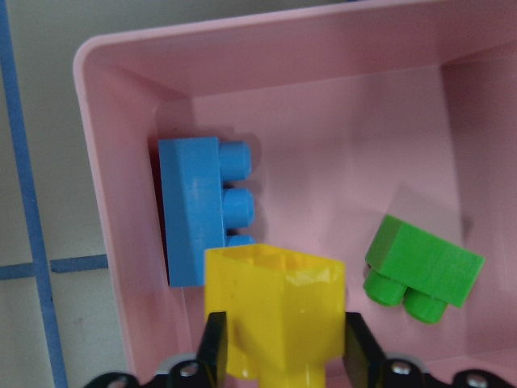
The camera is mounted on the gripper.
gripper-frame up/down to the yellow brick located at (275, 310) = up 2.0 cm
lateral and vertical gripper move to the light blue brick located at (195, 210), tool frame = left 5.5 cm, up 3.9 cm
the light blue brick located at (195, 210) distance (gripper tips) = 10.7 cm
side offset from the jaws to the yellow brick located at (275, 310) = left 0.7 cm
